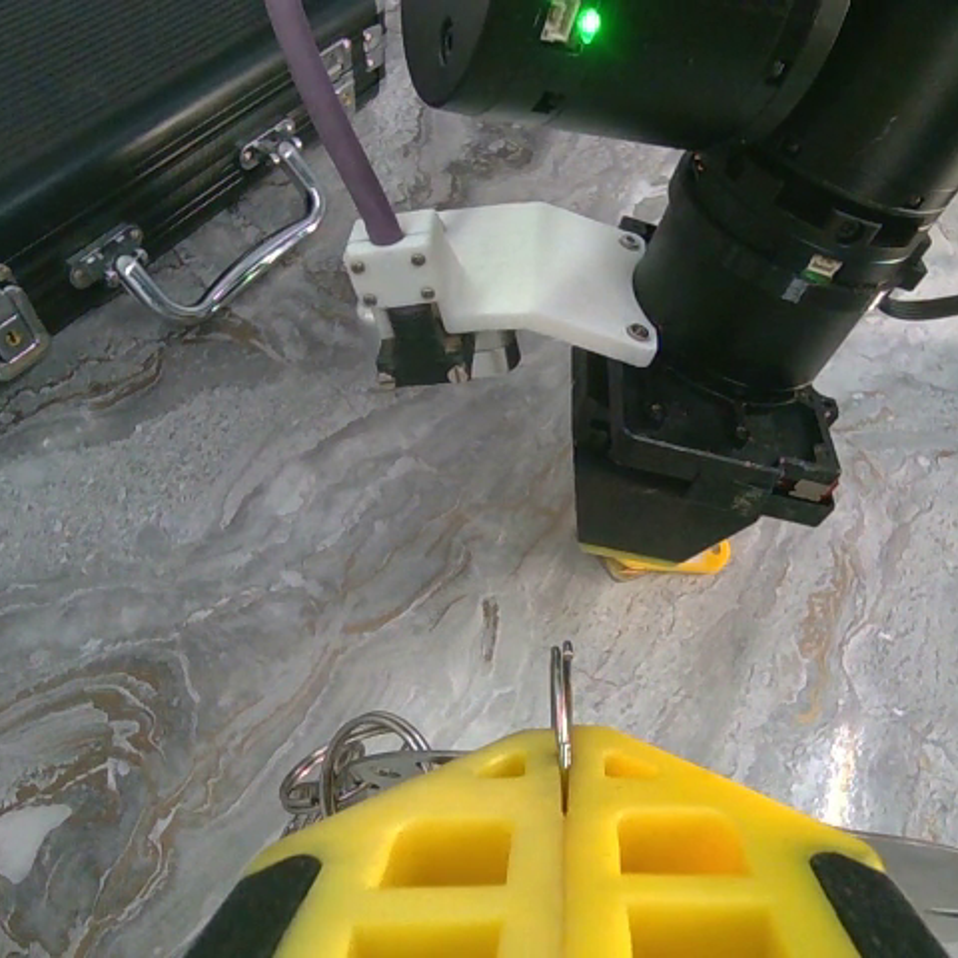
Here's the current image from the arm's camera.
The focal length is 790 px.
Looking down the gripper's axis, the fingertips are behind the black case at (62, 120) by 25 centimetres.
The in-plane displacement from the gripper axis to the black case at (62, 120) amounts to 19 centimetres to the left and 7 centimetres up.
